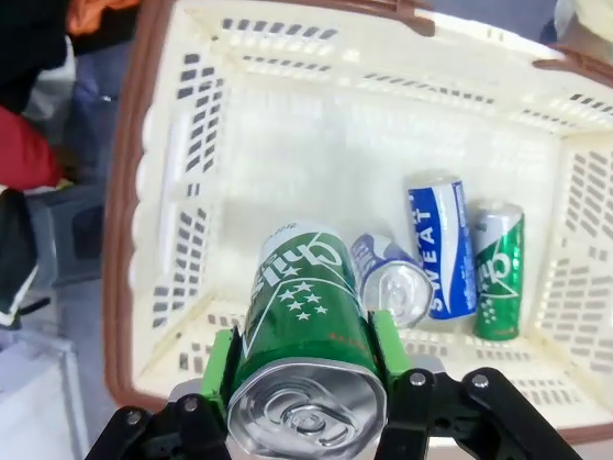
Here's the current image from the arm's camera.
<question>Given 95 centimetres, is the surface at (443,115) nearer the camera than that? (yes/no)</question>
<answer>Yes.</answer>
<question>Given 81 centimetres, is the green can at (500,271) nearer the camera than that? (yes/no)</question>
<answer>Yes.</answer>
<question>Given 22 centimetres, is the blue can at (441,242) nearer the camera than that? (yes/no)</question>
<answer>No.</answer>
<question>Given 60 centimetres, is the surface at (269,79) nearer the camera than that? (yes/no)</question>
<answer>Yes.</answer>
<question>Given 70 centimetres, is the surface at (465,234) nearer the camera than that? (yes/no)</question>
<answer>Yes.</answer>
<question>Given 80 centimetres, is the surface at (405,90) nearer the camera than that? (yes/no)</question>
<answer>Yes.</answer>
